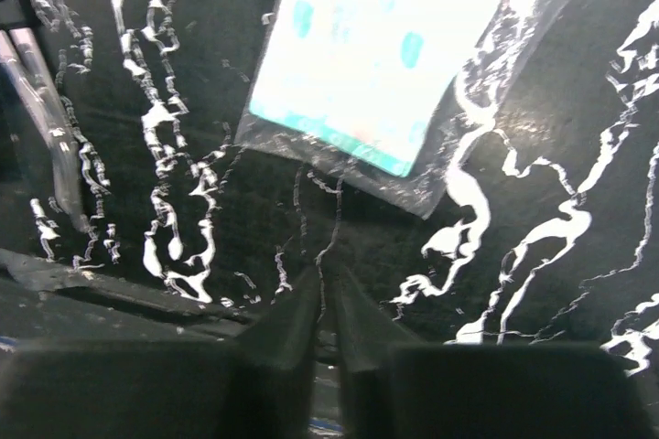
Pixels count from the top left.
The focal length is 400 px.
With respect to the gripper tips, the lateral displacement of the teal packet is 11 millimeters to the right.
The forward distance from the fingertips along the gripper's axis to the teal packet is 51 millimeters.
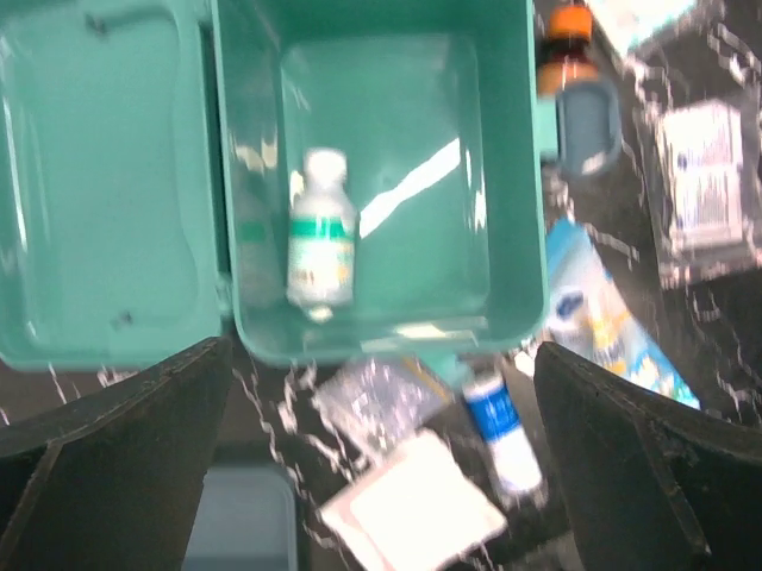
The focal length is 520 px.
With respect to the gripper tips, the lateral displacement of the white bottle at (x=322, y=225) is 41 millimeters to the left.
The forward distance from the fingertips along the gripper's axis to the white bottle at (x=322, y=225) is 163 millimeters.
